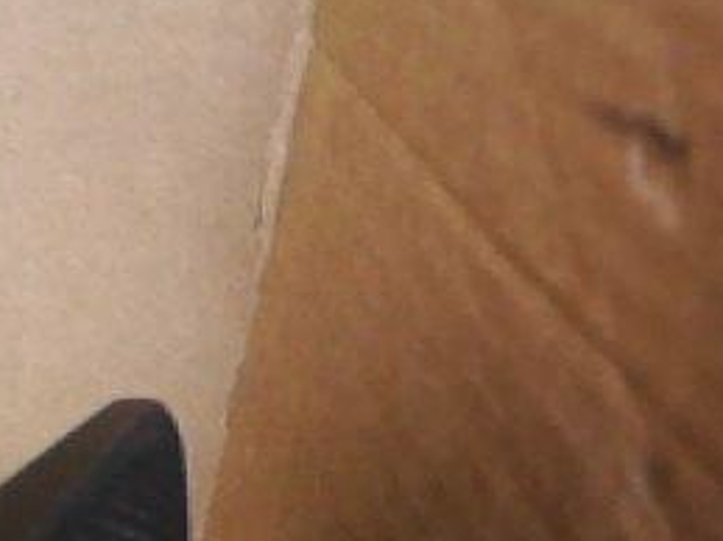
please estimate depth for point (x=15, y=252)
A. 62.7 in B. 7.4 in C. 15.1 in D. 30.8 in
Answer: B.
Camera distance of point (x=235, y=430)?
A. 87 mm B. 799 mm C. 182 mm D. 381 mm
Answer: C.
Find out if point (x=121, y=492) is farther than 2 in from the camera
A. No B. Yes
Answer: B.
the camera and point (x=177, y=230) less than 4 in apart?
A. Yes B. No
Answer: B.
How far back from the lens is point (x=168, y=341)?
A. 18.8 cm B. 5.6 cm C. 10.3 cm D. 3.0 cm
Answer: A.
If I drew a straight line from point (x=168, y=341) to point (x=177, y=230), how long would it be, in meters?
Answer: 0.016 m
